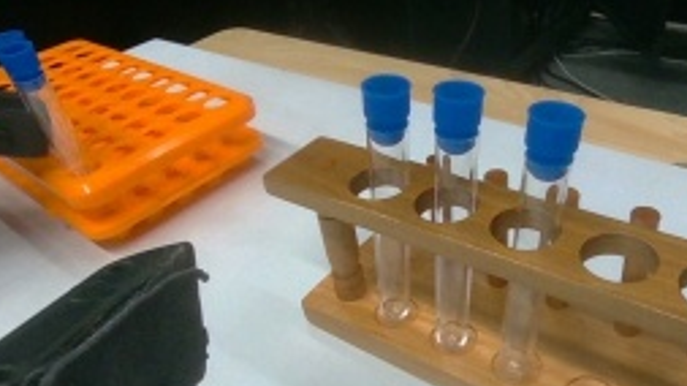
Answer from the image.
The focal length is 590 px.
Input: how wide would u say the blue cap near x=460, y=93 is
No need to be exact.
Output: 14 mm
